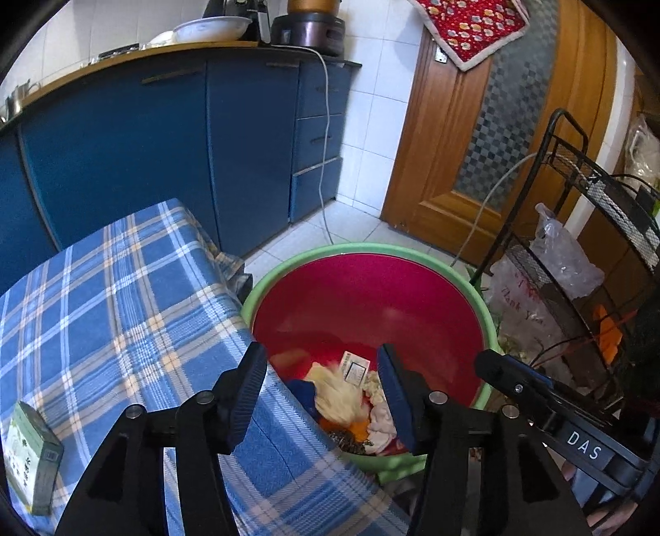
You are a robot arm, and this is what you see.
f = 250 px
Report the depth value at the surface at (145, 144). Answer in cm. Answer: approximately 40.5 centimeters
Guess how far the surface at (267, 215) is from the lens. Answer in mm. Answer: approximately 986 millimeters
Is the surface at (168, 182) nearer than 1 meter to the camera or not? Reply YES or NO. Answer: YES
